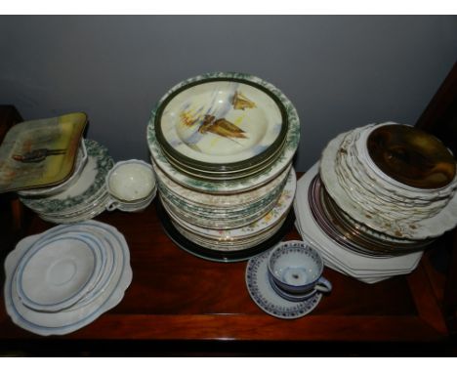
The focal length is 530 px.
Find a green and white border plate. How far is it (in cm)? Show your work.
Location: (240, 182)
Edge pixels: (152, 160), (299, 129)
Apparent size = √((299 − 152)² + (160 − 129)²) = 150 px
True size ≈ 24.3 cm
Depth = focal length × true size / apparent size = 530 × 24.3 / 150 = 85.9 cm
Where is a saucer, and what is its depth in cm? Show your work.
Location: (270, 295)
Edge pixels: (246, 269), (304, 315)
Apparent size = √((304 − 246)² + (315 − 269)²) = 74 px
True size ≈ 13.7 cm
Depth = focal length × true size / apparent size = 530 × 13.7 / 74 = 98.1 cm
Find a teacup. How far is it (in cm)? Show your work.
Location: (297, 269)
Edge pixels: (271, 251), (329, 291)
Apparent size = √((329 − 271)² + (291 − 251)²) = 70 px
True size ≈ 13.1 cm
Depth = focal length × true size / apparent size = 530 × 13.1 / 70 = 99.2 cm
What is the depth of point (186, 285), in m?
1.02
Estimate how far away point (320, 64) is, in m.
1.05
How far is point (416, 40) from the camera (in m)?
1.00
